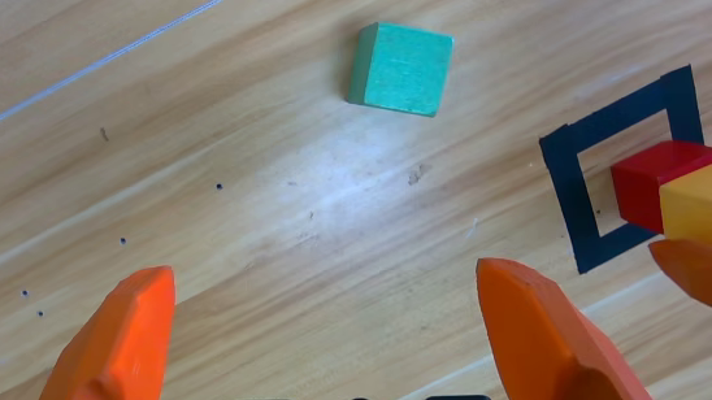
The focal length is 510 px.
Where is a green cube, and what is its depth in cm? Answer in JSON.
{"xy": [400, 65], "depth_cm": 25.4}
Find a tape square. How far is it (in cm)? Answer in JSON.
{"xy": [569, 191], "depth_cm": 33.0}
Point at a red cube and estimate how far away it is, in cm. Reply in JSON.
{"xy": [647, 177], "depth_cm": 29.9}
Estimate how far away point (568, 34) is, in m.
0.298
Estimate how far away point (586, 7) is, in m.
0.294
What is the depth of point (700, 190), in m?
0.269
